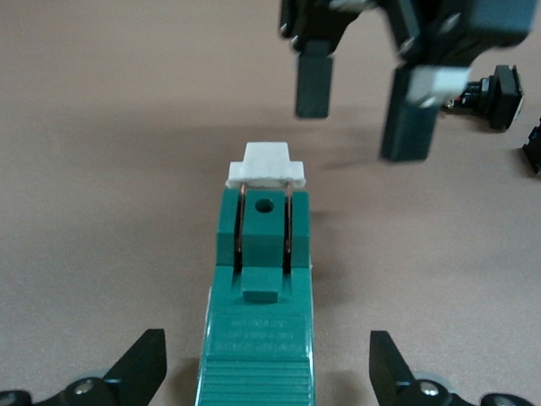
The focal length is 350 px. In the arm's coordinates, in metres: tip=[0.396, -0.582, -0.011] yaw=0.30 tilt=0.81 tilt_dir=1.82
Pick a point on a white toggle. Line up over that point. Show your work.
White toggle: at (265, 166)
Spot straight below the gripper: (267, 350)
Offset right in the picture ≈ -0.004 m
Offset up in the picture ≈ 0.072 m
Picture right, in the arm's axes = (cos(yaw), sin(yaw)) = (cos(0.30), sin(0.30)) = (0.955, 0.296)
Picture up, in the arm's axes = (-sin(yaw), cos(yaw)) = (-0.296, 0.955)
Move = offset right * picture right + offset up * picture up = -0.004 * (0.955, 0.296) + 0.072 * (-0.296, 0.955) = (-0.025, 0.068) m
Goal = tip + move = (0.396, -0.582) + (-0.025, 0.068) = (0.371, -0.514) m
Length of the move = sqrt((-0.025)^2 + 0.068^2) = 0.072 m
Lined up to begin with (within 0.02 m)? 0.072 >= 0.02, so no
